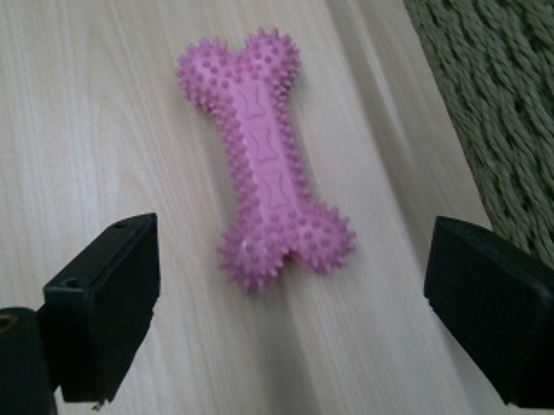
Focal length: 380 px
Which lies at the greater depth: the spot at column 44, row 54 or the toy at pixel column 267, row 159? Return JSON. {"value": "spot at column 44, row 54"}
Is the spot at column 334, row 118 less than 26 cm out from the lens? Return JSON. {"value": true}
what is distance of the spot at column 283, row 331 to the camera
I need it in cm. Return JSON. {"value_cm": 17.2}
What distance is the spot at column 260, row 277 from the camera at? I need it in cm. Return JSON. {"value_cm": 15.4}
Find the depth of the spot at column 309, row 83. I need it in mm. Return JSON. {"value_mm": 200}
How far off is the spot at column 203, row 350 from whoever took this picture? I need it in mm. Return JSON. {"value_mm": 167}
